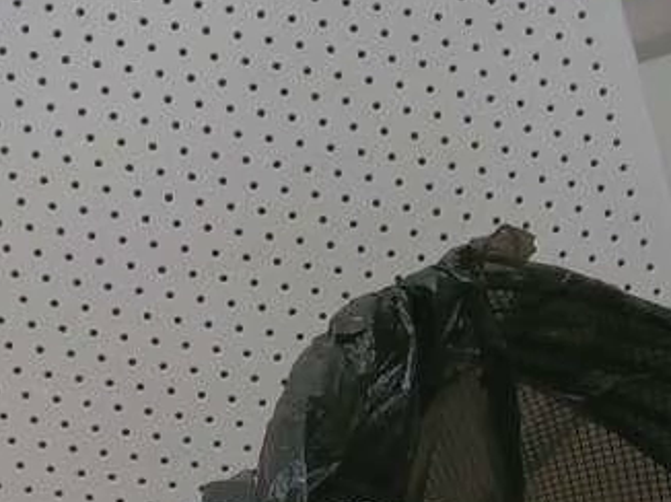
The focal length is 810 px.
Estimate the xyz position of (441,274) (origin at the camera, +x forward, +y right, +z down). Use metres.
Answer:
(0.266, 0.033, 0.008)

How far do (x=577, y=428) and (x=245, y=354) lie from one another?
237mm

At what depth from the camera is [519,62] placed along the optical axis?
0.516 m

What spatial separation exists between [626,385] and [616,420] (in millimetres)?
14

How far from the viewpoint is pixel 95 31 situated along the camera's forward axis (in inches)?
18.69

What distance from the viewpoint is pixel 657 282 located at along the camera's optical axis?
1.739 ft

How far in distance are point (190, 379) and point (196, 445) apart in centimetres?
4.1

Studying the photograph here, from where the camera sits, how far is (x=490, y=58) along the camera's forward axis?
1.683 feet

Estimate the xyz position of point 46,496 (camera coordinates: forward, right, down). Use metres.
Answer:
(0.469, -0.176, 0.150)

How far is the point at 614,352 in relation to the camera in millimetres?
295

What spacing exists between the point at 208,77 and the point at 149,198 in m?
0.080

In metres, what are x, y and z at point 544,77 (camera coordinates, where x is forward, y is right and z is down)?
(0.519, 0.124, -0.104)

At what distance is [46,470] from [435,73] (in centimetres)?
33.7

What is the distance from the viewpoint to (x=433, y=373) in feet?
0.857

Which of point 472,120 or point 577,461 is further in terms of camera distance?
point 472,120

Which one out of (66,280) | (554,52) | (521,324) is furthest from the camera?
(554,52)

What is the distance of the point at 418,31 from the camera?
50.6 centimetres

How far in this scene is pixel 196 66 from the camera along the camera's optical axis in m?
0.484

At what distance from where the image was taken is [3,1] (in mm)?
466

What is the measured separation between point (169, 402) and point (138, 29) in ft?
0.733

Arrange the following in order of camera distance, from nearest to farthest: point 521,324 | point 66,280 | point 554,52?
point 521,324 < point 66,280 < point 554,52

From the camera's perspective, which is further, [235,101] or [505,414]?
[235,101]
